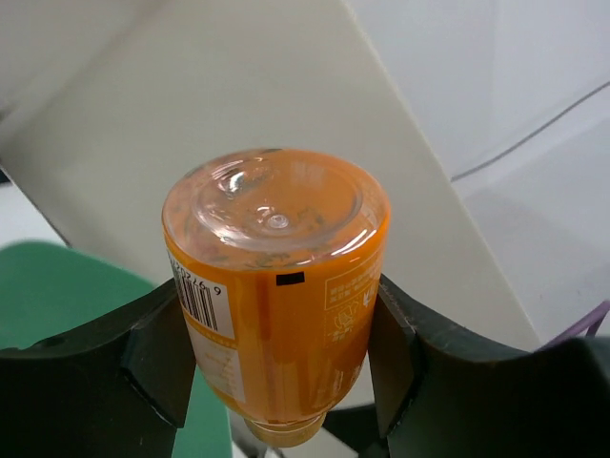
distance from camera to the spot at (574,135)	75.9 cm.
nearer the camera, the spot at (105,110) or the spot at (117,427)	The spot at (117,427).
closest to lens, the spot at (175,217) or the spot at (134,21)	The spot at (175,217).
